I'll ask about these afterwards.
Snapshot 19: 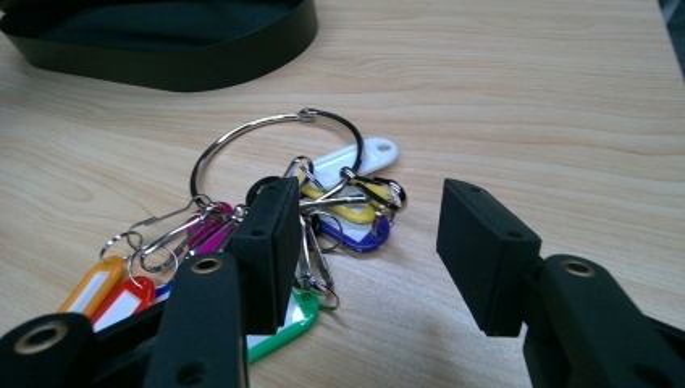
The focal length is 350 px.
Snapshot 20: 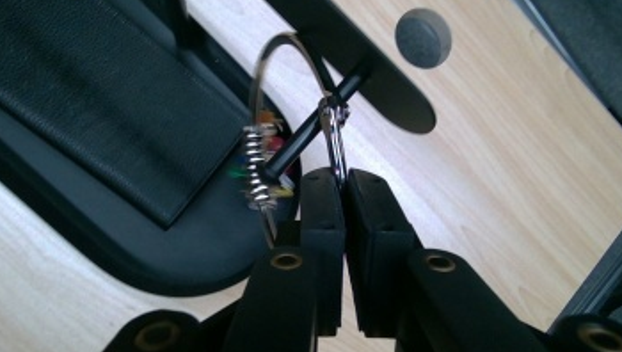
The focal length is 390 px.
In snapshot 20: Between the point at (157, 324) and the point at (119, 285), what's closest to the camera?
point at (157, 324)
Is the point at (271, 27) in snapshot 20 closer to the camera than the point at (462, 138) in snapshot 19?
no
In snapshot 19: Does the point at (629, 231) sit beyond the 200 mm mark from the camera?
no
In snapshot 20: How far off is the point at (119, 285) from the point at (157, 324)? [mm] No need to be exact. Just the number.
240
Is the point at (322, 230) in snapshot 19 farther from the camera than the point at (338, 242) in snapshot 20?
yes
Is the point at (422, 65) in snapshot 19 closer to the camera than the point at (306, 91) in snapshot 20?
yes
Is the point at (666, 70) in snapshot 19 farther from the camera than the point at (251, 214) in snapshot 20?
no
